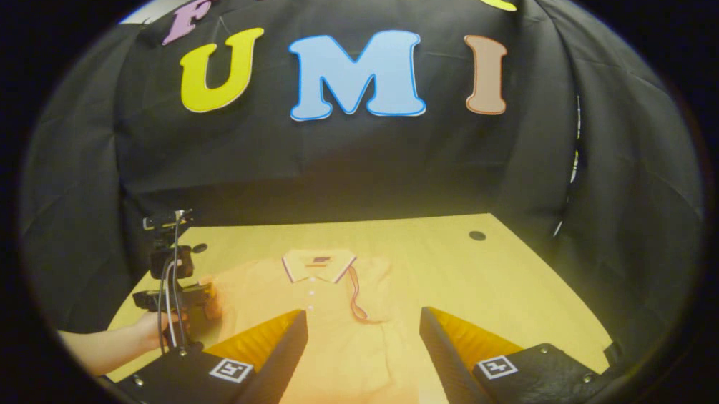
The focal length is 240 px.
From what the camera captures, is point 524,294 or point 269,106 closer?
point 524,294

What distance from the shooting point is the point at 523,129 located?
0.554 m

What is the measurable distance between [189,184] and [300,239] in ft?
1.446

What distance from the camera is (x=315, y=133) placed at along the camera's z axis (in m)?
0.567

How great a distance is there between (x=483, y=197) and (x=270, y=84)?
76.0 cm

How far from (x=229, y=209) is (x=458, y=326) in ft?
2.391

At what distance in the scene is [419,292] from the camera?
0.412 meters

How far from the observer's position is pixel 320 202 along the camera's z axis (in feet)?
2.182

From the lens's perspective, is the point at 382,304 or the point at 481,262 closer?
the point at 382,304

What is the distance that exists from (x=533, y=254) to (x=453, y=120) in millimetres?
475

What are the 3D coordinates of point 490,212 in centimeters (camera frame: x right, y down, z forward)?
(46.8, 3.3, 72.5)

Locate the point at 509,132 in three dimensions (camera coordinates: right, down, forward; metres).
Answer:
(0.464, -0.257, 0.576)

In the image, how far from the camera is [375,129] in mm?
570

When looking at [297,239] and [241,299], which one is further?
[297,239]

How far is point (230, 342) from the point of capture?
82mm

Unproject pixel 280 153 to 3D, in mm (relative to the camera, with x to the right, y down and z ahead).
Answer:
(-216, -153, 587)

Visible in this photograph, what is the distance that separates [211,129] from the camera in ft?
1.766

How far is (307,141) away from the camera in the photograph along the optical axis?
1.892ft

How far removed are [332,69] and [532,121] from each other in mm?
620

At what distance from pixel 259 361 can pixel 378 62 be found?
0.641 m

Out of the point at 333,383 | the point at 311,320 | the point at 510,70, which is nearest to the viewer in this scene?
the point at 333,383

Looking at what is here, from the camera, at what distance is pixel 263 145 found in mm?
575

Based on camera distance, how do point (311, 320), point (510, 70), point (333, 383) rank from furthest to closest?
point (510, 70) > point (311, 320) > point (333, 383)
